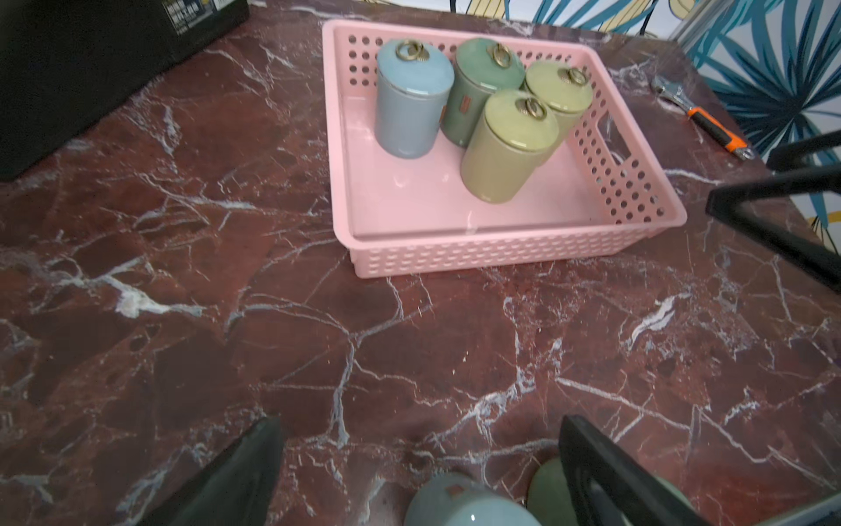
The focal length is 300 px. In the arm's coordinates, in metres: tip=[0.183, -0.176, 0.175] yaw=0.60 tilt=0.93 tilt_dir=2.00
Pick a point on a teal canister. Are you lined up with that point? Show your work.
Teal canister: pixel (489, 68)
Spot straight below the gripper: (374, 416)
Offset right in the picture ≈ 0.092 m
Offset up in the picture ≈ 0.311 m
Picture right, in the arm's axes = (cos(yaw), sin(yaw)) = (cos(0.60), sin(0.60)) = (0.825, 0.565)
Picture up, in the arm's axes = (-sin(yaw), cos(yaw)) = (-0.565, 0.825)
Move = offset right × picture right + offset up × picture up = 0.092 × (0.825, 0.565) + 0.311 × (-0.565, 0.825) = (-0.100, 0.309) m
New position = tip + move = (0.183, -0.176) + (-0.100, 0.309) = (0.083, 0.133) m
Distance to move = √((-0.100)² + 0.309²) = 0.325 m
Lined up (within 0.02 m)? 0.325 ≥ 0.02, so no
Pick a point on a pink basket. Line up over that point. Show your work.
Pink basket: pixel (600, 200)
Spot straight below the gripper: (374, 416)
Offset right in the picture ≈ 0.269 m
Offset up in the picture ≈ 0.233 m
Picture right, in the arm's axes = (cos(yaw), sin(yaw)) = (cos(0.60), sin(0.60)) = (0.825, 0.565)
Picture up, in the arm's axes = (-sin(yaw), cos(yaw)) = (-0.565, 0.825)
Move = offset right × picture right + offset up × picture up = 0.269 × (0.825, 0.565) + 0.233 × (-0.565, 0.825) = (0.090, 0.344) m
New position = tip + move = (0.183, -0.176) + (0.090, 0.344) = (0.273, 0.168) m
Distance to move = √(0.090² + 0.344²) = 0.356 m
Lined up already (within 0.02 m)? 0.356 ≥ 0.02, so no
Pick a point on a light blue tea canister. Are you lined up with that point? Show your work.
Light blue tea canister: pixel (416, 75)
Spot straight below the gripper: (374, 416)
Offset right in the picture ≈ 0.014 m
Offset up in the picture ≈ 0.279 m
Picture right, in the arm's axes = (cos(yaw), sin(yaw)) = (cos(0.60), sin(0.60)) = (0.825, 0.565)
Picture up, in the arm's axes = (-sin(yaw), cos(yaw)) = (-0.565, 0.825)
Move = offset right × picture right + offset up × picture up = 0.014 × (0.825, 0.565) + 0.279 × (-0.565, 0.825) = (-0.146, 0.238) m
New position = tip + move = (0.183, -0.176) + (-0.146, 0.238) = (0.037, 0.062) m
Distance to move = √((-0.146)² + 0.238²) = 0.279 m
Lined up (within 0.02 m)? 0.279 ≥ 0.02, so no
